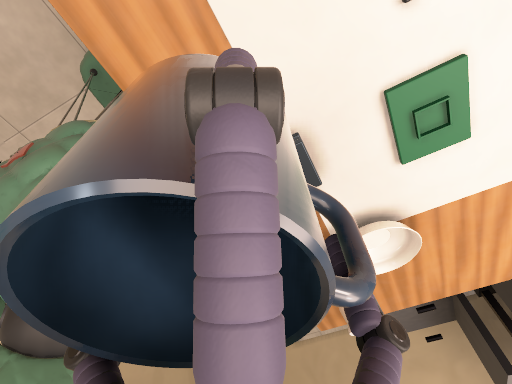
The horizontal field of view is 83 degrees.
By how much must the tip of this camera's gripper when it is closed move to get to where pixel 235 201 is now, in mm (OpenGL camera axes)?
(5, 3, 92)

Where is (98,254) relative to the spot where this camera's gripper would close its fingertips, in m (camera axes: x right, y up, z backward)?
(-0.054, -0.020, 0.020)

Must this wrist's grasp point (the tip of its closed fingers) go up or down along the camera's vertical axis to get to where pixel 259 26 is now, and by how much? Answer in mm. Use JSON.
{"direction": "up", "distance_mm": 268}

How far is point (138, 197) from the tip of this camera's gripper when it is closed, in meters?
0.054

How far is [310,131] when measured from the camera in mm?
582

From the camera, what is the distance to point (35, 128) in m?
1.505

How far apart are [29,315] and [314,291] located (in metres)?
0.082

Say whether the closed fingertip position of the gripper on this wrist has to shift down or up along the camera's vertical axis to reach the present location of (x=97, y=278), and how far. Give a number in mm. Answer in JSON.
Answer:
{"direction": "down", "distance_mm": 29}

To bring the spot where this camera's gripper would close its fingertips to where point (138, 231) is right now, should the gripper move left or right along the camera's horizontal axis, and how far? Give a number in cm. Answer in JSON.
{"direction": "left", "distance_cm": 4.8}

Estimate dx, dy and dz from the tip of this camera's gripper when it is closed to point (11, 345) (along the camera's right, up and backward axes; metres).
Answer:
(-0.264, -0.166, -0.188)

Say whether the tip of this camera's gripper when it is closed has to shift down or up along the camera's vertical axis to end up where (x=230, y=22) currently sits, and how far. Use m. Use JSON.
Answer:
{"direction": "up", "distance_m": 0.271}

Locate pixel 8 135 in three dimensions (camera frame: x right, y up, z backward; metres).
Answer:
(-1.303, 0.297, -1.522)

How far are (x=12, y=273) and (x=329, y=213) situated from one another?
0.123m

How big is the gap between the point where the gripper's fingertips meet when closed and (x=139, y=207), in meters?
0.052

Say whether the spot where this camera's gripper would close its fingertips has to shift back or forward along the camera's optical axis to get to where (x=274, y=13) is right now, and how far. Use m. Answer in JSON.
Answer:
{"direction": "forward", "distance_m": 0.318}

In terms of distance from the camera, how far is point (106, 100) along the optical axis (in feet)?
4.039

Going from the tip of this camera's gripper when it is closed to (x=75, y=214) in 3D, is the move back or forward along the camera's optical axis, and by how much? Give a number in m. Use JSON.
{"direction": "back", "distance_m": 0.030}

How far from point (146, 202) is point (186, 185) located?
10.6 centimetres

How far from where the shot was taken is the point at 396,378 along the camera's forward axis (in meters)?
0.096

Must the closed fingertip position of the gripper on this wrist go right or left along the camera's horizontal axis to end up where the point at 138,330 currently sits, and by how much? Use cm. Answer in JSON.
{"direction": "left", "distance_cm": 3.7}
